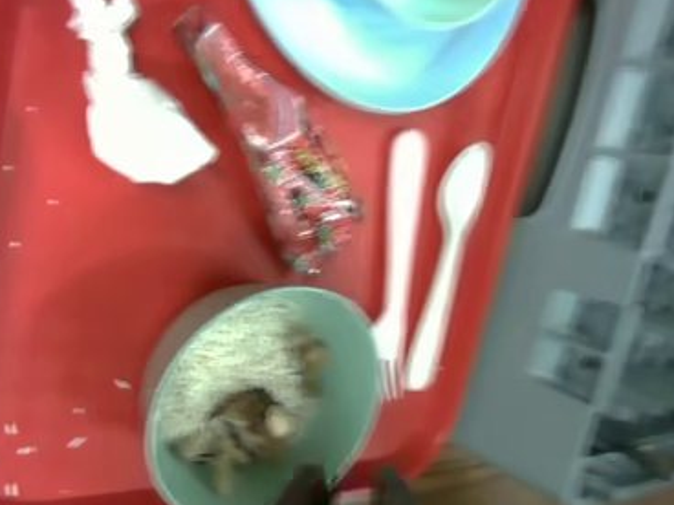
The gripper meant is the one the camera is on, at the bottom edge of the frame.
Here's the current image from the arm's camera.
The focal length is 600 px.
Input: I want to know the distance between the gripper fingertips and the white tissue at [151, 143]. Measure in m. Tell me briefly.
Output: The fingertips are 0.174 meters from the white tissue.
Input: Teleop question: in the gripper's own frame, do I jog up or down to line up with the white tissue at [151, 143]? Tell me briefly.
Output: Move the gripper up.
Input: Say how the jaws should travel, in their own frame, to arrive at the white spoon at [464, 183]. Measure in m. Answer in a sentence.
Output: It's 0.067 meters to the right, 0.030 meters down and 0.273 meters forward in the gripper's frame.
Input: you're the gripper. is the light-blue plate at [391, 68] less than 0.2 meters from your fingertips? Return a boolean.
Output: False
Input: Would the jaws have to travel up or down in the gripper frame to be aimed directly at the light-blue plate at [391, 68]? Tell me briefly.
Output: It's up in the gripper's frame.
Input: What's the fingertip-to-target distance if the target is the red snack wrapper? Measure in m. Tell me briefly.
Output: The gap is 0.216 meters.
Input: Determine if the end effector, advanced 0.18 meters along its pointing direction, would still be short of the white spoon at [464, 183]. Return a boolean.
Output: True
